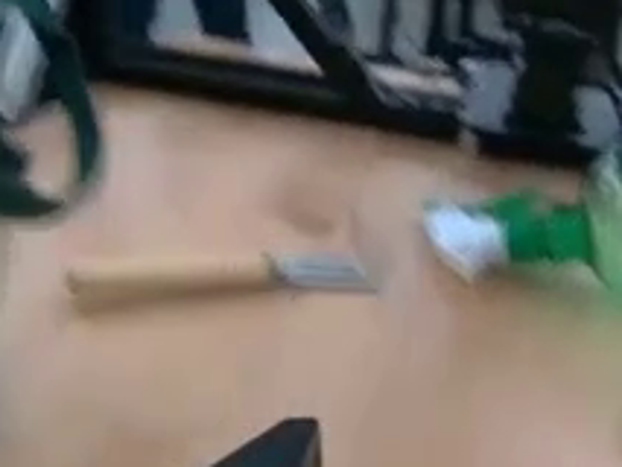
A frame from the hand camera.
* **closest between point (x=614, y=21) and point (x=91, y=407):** Point (x=91, y=407).
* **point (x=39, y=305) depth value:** 45 cm.
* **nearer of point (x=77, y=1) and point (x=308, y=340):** Point (x=308, y=340).
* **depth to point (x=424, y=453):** 37 cm.
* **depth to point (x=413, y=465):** 36 cm.
